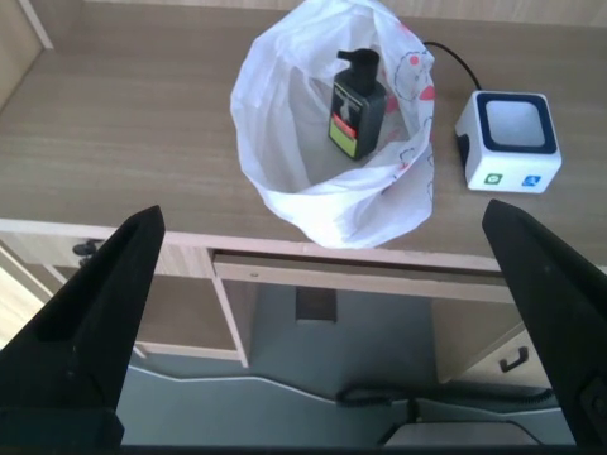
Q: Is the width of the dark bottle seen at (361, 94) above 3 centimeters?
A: yes
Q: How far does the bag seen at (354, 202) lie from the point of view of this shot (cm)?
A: 41.4
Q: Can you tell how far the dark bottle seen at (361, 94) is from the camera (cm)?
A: 46.0
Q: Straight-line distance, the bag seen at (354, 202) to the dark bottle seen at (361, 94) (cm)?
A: 13.4
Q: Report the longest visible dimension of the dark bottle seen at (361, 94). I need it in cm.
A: 13.2
